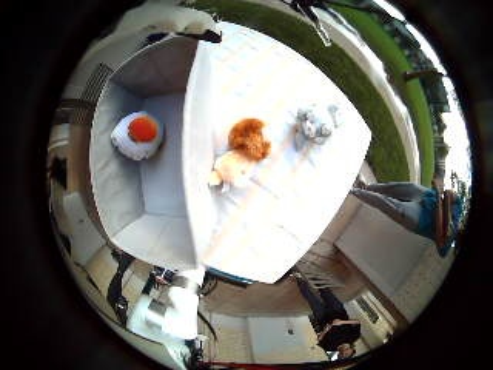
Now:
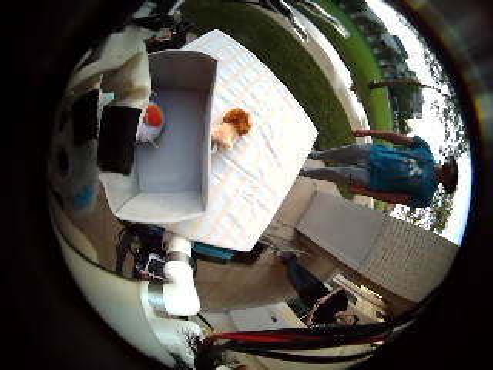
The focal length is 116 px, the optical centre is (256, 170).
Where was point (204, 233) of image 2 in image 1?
[219, 259]
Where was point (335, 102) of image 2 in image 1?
[376, 98]
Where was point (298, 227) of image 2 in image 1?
[337, 243]
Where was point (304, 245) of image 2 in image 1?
[341, 261]
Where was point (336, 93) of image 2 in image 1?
[376, 88]
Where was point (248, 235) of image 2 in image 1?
[274, 270]
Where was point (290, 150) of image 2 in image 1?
[337, 162]
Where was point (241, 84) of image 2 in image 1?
[261, 74]
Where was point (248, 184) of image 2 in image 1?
[277, 212]
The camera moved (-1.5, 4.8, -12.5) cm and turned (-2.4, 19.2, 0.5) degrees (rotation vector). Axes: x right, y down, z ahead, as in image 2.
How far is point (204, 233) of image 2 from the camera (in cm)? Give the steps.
In image 1: (219, 259)
Lens distortion: too large to triangulate
Estimated depth ≈ 38.3 cm
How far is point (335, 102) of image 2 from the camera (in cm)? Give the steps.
In image 1: (376, 98)
Lens distortion: too large to triangulate
Estimated depth ≈ 168.7 cm
